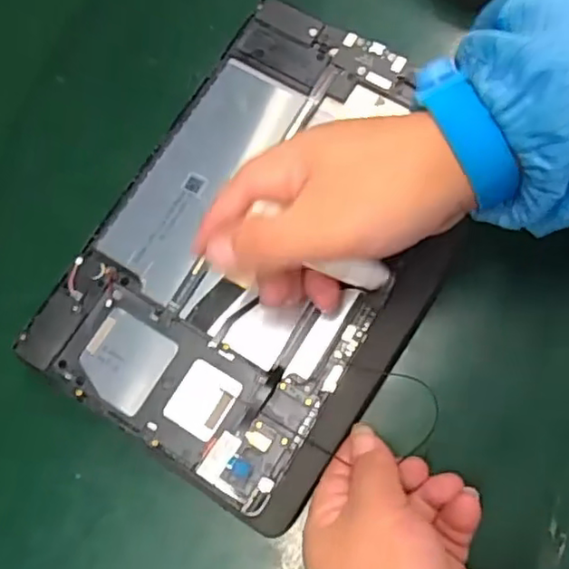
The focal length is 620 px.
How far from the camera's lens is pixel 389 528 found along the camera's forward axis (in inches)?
9.43

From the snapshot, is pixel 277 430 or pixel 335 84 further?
pixel 335 84

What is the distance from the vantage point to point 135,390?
0.312 meters

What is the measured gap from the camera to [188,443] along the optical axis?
301 mm

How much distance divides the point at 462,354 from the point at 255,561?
0.503 feet

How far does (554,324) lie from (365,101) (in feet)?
0.520

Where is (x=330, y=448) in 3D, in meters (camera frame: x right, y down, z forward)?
(0.022, 0.078, 0.295)

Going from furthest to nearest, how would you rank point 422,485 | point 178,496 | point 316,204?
point 178,496 > point 422,485 > point 316,204

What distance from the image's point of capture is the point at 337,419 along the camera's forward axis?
0.977ft

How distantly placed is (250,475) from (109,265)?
13.0 cm

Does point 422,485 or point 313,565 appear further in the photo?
point 422,485

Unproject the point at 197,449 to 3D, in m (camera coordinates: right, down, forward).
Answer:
(-0.041, 0.079, 0.298)

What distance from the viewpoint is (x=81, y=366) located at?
0.318 m

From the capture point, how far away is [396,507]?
24.7cm

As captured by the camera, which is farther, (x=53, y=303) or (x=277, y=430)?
(x=53, y=303)

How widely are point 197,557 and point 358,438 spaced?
10.2 centimetres

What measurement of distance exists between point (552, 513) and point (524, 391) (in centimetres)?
6.2

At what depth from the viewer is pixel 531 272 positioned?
33.7 centimetres

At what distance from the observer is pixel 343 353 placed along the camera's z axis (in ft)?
0.987

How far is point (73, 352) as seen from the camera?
320mm

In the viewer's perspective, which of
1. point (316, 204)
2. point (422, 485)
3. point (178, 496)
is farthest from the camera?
point (178, 496)

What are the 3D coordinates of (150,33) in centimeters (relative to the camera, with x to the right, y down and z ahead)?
(-8.5, -16.0, 40.6)

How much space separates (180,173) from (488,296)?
18.3 cm
